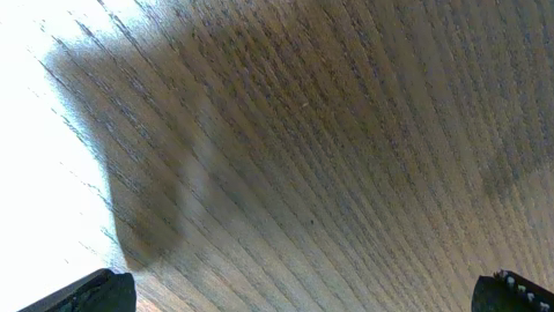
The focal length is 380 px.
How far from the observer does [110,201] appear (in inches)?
3.78

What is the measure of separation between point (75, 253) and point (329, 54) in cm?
8.3

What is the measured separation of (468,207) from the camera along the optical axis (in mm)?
112

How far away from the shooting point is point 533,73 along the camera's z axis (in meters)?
0.09

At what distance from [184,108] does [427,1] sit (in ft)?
0.19

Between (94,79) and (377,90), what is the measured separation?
0.205 ft

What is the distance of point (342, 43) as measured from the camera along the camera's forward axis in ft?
0.27

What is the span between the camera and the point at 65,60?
0.257ft

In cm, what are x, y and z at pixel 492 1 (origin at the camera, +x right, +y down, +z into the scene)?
(4.9, -3.5, 8.1)

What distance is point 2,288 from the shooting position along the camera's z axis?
0.11m

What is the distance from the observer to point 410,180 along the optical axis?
10.4cm

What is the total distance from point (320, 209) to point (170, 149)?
0.04 m

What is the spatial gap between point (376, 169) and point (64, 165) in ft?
0.25

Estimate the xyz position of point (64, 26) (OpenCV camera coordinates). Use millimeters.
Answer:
(-41, -25, 75)

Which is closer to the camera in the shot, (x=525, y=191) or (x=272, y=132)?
(x=272, y=132)

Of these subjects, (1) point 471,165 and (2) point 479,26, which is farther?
(1) point 471,165

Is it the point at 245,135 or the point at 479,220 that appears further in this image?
the point at 479,220

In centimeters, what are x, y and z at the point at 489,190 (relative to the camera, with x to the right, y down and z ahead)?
(6.5, 1.0, 10.9)

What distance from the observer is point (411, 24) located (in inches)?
3.22

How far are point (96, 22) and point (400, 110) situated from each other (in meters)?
0.07

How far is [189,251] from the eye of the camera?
10.7cm
